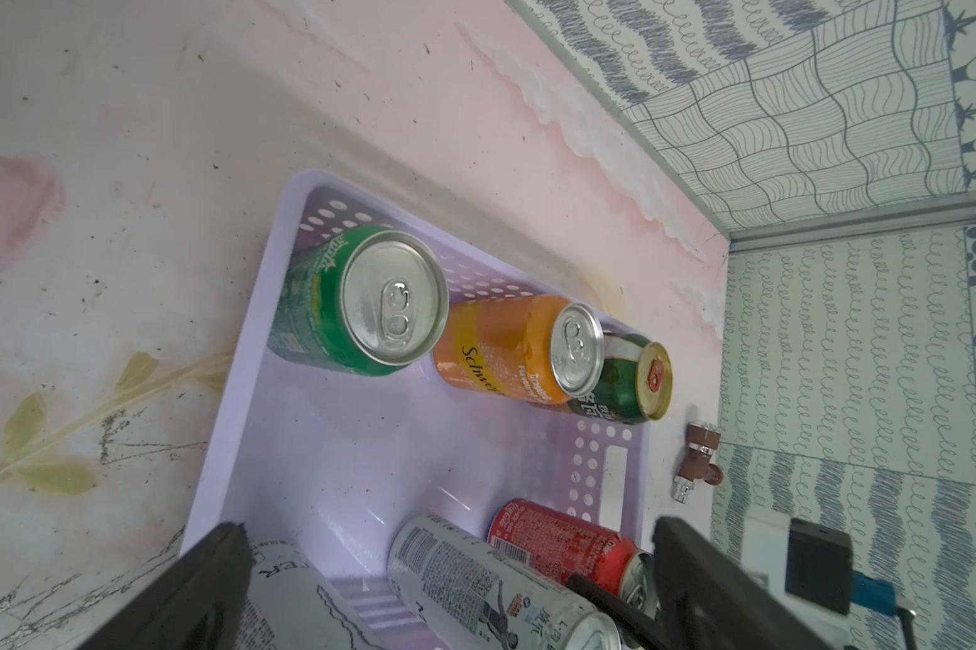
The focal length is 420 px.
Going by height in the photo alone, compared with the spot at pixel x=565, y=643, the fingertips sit higher.
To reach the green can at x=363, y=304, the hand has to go left.
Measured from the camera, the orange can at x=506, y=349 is 0.262 metres away.
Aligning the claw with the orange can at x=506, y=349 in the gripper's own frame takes 0.035 metres to the right and 0.053 metres down.
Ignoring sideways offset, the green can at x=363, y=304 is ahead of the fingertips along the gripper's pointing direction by 0.094 metres.
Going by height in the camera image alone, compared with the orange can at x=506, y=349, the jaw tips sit lower.
